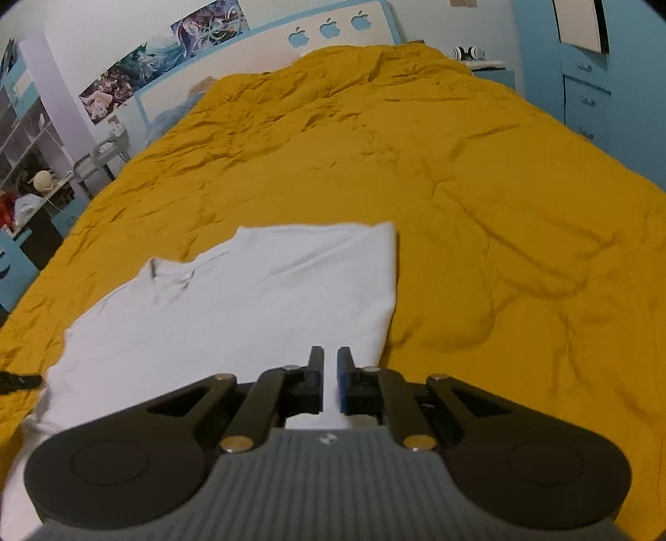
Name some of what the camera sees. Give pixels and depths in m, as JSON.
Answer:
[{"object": "bedspread", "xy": [478, 187], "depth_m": 0.299}]

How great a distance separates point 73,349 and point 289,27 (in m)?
1.652

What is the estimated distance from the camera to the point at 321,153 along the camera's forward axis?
50.6cm

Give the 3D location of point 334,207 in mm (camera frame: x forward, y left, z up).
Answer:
(352, -7, 87)

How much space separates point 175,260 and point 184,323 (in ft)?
0.498

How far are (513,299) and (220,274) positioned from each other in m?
0.293

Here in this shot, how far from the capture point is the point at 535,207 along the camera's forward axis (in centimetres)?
24.9

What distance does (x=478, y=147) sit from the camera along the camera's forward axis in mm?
365

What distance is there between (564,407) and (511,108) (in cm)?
56.9

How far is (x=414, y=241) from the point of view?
27.0 centimetres

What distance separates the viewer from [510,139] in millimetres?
362

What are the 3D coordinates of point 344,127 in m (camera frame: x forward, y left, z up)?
(0.596, -0.033, 0.325)

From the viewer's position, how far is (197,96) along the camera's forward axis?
3.859ft

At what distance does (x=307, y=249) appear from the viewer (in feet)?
1.015

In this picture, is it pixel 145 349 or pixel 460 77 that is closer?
pixel 145 349

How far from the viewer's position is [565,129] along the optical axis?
0.362 meters

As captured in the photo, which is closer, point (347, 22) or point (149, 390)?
point (149, 390)
